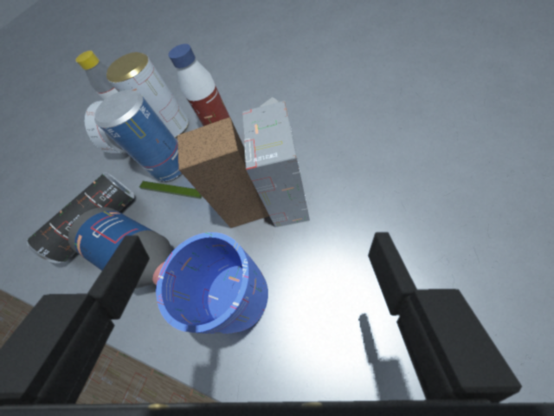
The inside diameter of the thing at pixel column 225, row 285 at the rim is 2.9 inches.
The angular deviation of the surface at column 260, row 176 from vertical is 0 degrees.
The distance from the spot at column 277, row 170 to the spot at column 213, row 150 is 2.4 inches.
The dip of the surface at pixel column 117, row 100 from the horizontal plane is 0 degrees.
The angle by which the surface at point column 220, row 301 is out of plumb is 90 degrees.
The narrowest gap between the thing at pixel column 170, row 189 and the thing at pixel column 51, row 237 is 0.5 inches.
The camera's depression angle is 59 degrees.
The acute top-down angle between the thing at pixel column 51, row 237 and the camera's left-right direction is 50 degrees.
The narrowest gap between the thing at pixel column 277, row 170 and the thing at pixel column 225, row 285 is 2.1 inches.
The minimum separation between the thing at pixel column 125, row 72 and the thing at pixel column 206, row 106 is 1.9 inches.
